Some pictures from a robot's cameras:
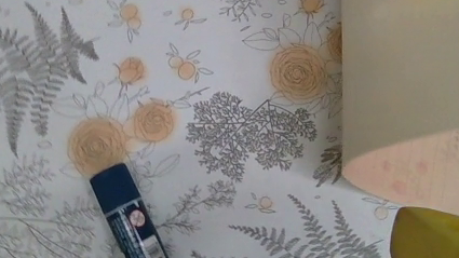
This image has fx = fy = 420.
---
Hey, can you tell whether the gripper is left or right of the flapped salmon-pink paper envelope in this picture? Left.
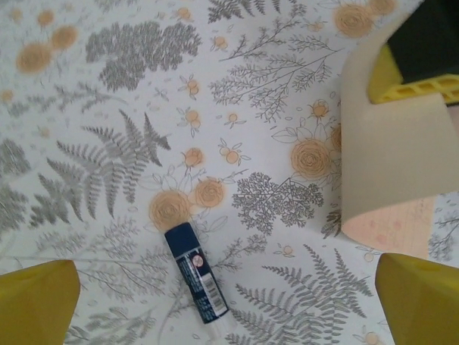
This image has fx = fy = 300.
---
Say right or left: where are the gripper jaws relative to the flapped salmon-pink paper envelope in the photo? Left.
